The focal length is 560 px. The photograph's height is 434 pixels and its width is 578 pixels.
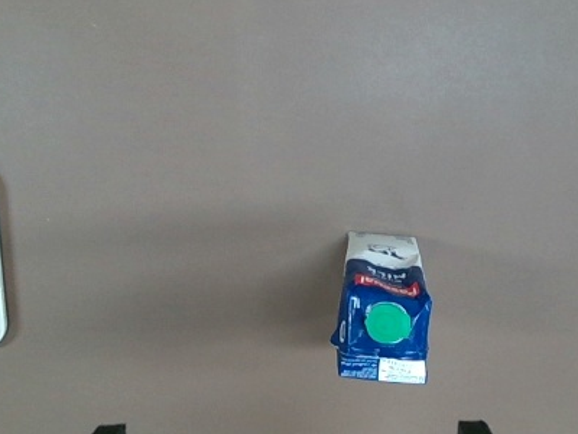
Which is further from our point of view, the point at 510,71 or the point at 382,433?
the point at 382,433

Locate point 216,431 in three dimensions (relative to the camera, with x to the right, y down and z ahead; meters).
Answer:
(-0.087, 0.260, 0.678)

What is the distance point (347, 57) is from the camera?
59.1 centimetres

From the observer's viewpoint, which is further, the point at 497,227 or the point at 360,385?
the point at 360,385

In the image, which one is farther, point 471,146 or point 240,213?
point 240,213

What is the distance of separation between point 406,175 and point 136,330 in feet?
1.181

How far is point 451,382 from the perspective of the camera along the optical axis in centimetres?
63.7

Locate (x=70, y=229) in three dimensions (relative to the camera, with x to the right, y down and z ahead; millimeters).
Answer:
(-248, 14, 655)

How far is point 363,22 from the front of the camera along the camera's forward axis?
1.914 feet

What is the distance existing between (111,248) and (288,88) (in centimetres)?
27.0

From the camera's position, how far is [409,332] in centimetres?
42.4

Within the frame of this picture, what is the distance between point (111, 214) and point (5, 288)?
0.159 meters

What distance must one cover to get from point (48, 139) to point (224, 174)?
0.657 feet

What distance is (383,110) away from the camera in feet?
1.955

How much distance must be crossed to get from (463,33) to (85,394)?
1.963ft

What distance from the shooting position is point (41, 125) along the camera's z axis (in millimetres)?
639

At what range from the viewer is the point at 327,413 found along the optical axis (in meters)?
0.659

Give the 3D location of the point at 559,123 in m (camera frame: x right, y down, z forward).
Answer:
(0.289, -0.100, 0.578)

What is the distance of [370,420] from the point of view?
0.655 meters

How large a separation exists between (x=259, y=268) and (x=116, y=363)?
211mm

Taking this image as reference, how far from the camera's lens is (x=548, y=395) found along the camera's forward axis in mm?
627
